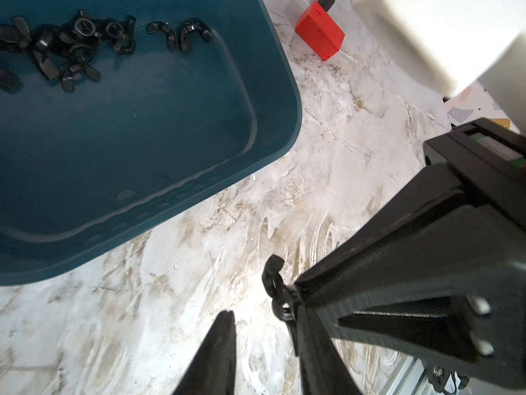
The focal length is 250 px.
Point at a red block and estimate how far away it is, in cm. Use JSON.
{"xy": [316, 28], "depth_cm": 30.9}
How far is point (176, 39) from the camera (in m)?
0.23
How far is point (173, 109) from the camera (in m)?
0.23
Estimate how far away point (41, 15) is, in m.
0.17
